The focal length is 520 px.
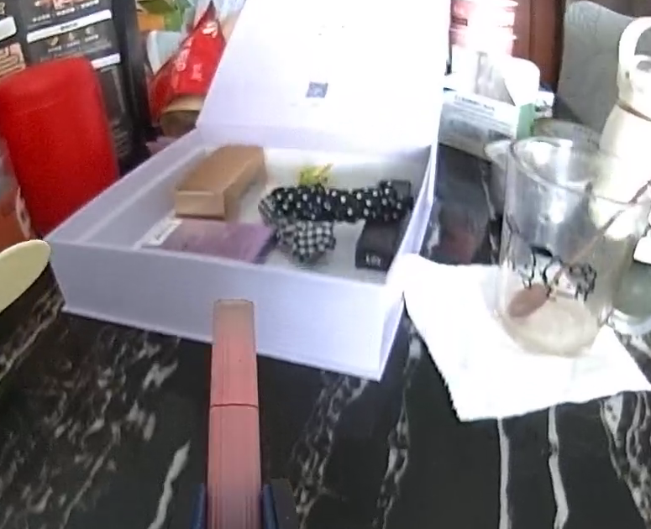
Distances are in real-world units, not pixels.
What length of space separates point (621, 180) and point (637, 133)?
11.5 centimetres

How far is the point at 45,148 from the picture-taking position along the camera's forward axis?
1.209ft

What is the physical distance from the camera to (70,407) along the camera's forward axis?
255 mm

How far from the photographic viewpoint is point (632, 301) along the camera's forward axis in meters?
0.341

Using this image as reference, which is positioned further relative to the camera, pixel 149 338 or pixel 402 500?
pixel 149 338

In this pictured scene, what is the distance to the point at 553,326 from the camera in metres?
0.272

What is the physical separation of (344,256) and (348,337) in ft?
0.376

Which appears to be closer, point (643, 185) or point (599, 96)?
point (643, 185)

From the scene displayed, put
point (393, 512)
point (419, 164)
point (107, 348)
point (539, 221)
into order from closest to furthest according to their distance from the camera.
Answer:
point (393, 512), point (539, 221), point (107, 348), point (419, 164)

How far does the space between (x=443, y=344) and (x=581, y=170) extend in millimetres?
137

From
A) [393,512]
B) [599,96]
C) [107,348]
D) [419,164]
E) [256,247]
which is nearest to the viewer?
[393,512]

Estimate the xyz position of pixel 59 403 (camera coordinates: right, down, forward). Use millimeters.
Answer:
(-150, 76, 258)

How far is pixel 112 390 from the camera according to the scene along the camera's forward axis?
0.875 feet

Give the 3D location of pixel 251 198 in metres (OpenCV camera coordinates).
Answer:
(-0.063, -0.058, 0.449)

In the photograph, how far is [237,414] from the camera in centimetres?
12.9

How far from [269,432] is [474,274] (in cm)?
18.8

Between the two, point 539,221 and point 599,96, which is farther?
point 599,96

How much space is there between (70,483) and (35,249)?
0.128m

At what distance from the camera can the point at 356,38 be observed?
479 millimetres

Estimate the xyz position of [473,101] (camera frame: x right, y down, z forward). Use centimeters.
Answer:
(16.6, -18.2, 53.7)

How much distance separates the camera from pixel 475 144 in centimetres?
55.9

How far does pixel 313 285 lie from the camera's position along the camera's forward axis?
0.257m

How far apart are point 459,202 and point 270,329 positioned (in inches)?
10.05
